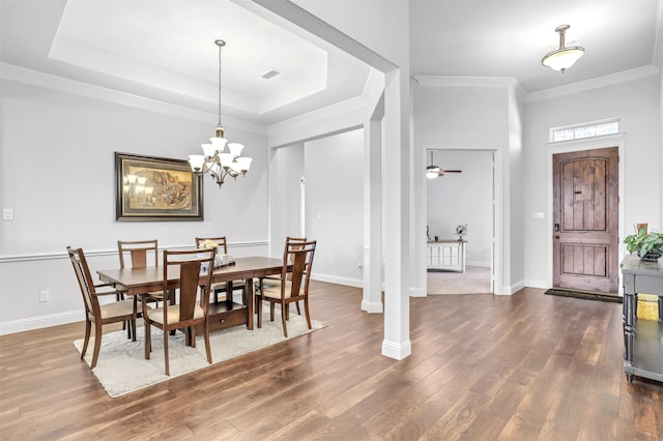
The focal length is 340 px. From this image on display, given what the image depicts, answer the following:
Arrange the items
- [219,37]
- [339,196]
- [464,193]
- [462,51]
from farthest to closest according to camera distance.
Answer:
[464,193] → [339,196] → [462,51] → [219,37]

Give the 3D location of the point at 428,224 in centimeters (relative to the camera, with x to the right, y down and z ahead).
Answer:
(272, 10, 959)

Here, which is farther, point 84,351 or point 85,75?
point 85,75

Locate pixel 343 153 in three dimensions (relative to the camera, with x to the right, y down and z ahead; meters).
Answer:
(0.22, -1.24, 6.34)

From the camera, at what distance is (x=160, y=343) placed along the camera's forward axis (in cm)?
331

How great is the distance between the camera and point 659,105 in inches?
182

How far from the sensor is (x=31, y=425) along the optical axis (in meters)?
2.03

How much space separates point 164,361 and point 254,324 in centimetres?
112

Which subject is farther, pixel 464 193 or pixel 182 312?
pixel 464 193

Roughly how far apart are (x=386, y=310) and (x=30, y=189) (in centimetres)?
411

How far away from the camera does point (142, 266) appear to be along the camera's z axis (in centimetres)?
378

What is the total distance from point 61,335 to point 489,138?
19.8ft

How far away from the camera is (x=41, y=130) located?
391 cm

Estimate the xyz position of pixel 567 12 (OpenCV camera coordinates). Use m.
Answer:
(2.37, -2.09, 3.44)

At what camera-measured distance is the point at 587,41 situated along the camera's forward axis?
4055mm

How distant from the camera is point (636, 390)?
2.34 metres

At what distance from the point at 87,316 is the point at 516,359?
3669mm

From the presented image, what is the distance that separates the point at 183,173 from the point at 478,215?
709 cm

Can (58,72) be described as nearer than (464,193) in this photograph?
Yes

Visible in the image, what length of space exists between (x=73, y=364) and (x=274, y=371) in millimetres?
1715

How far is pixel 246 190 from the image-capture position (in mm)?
5883

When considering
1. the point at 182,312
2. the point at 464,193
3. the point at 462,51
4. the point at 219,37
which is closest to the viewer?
the point at 182,312

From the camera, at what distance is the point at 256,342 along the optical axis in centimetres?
333
